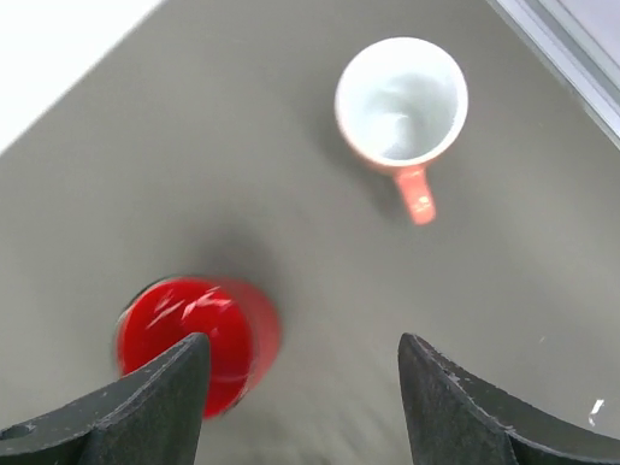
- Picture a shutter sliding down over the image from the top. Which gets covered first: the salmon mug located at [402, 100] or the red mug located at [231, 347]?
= the salmon mug
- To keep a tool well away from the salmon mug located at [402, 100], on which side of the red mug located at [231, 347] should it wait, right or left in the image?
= left
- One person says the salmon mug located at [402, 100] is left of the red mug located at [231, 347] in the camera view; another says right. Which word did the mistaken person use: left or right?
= left
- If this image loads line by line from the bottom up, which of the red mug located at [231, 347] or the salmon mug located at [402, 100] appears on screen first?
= the red mug
